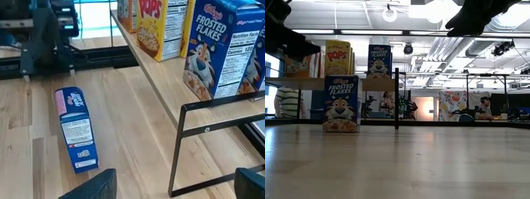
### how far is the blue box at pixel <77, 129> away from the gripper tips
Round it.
10 in

